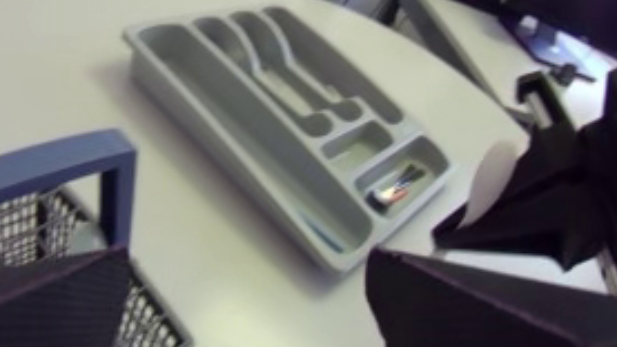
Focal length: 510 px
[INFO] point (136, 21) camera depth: 26 inches
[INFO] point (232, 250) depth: 18 inches
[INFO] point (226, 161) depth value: 20 inches
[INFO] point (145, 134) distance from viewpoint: 20 inches
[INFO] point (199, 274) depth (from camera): 16 inches
